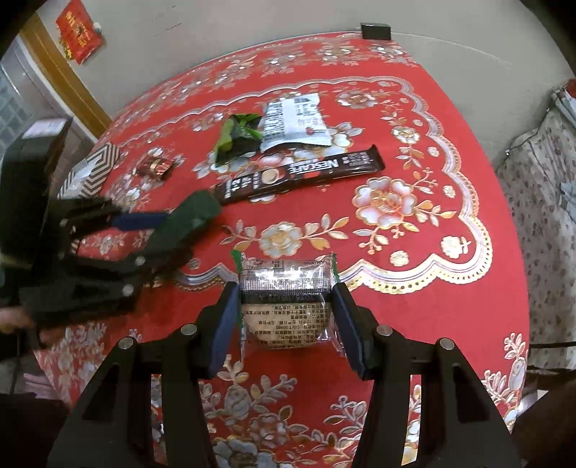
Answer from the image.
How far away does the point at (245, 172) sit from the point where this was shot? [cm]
Approximately 19.9 cm
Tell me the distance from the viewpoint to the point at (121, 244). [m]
Approximately 0.207 m
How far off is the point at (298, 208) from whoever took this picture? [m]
Approximately 0.168 m
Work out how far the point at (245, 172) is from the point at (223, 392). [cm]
Approximately 18.4 cm
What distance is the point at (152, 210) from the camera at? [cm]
Approximately 21.5 cm
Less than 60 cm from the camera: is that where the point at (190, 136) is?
Yes
